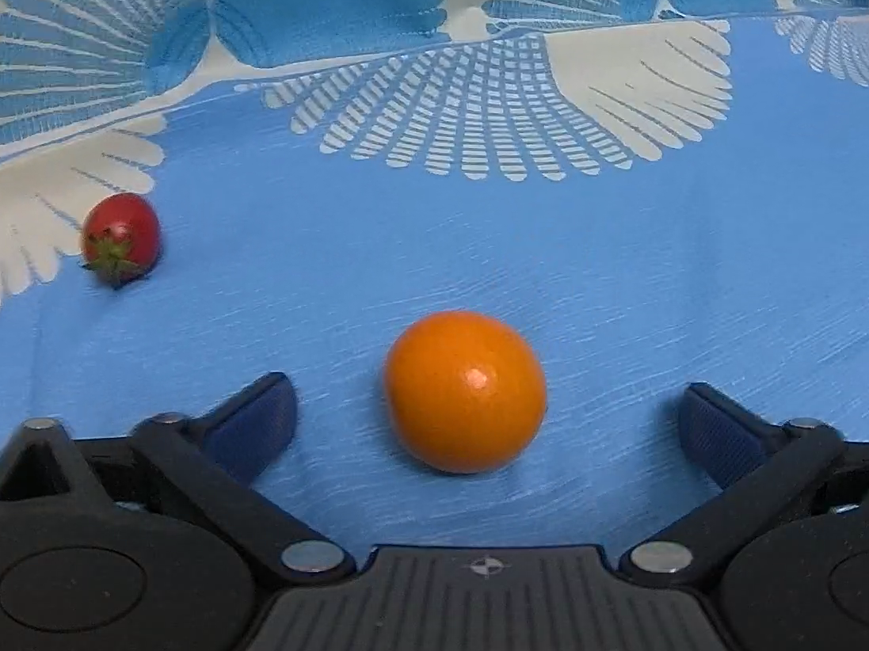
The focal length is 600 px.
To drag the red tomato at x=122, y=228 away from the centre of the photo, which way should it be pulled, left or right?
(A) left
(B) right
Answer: (A) left
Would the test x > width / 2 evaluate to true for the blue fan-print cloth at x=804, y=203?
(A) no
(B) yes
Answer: (B) yes
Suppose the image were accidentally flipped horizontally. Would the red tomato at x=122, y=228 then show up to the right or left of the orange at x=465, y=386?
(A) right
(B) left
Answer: (A) right
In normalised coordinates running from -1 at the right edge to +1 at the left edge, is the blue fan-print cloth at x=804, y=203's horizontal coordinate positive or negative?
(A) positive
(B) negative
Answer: (B) negative
